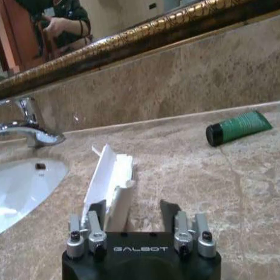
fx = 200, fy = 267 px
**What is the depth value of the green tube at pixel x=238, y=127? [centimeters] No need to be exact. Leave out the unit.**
31

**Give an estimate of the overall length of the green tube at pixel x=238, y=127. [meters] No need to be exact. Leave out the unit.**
0.10

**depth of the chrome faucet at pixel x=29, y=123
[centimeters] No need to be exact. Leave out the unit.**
56

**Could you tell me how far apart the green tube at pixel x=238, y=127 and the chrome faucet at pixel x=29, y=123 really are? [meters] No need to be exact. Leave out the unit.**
0.52

